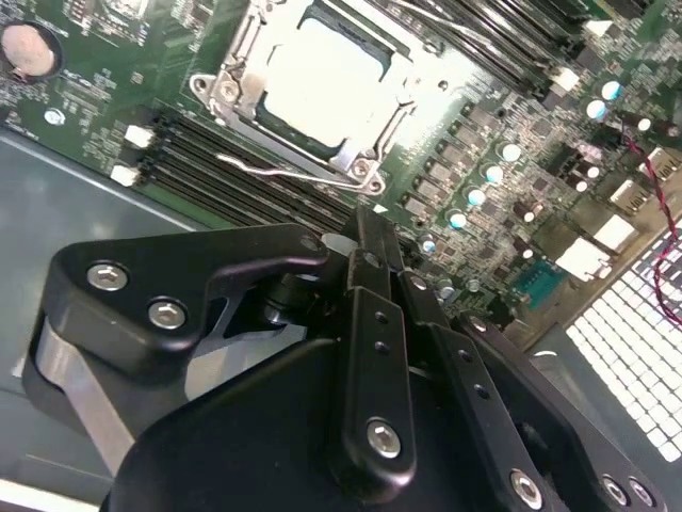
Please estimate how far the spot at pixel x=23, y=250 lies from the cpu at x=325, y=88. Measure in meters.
My estimate is 0.18 m.

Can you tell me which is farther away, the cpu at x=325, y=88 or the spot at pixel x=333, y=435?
It's the cpu at x=325, y=88.

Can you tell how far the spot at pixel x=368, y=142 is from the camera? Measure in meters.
Looks like 0.20 m.

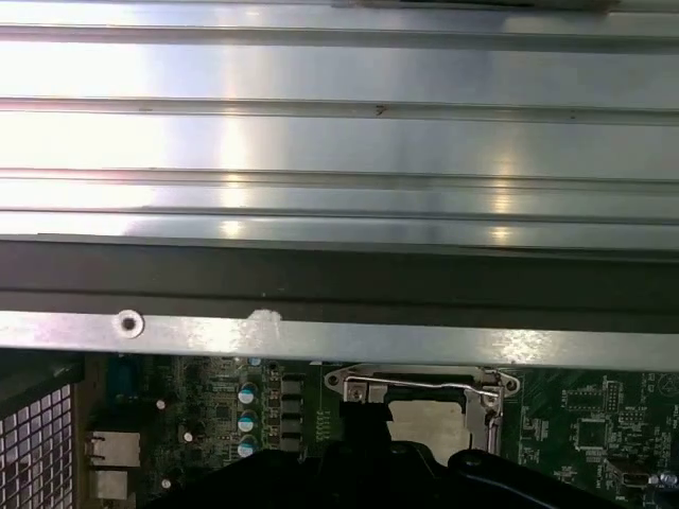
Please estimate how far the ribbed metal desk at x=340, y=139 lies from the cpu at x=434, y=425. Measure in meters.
My estimate is 0.17 m.

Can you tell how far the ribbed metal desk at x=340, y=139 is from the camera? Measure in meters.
Looks like 0.24 m.

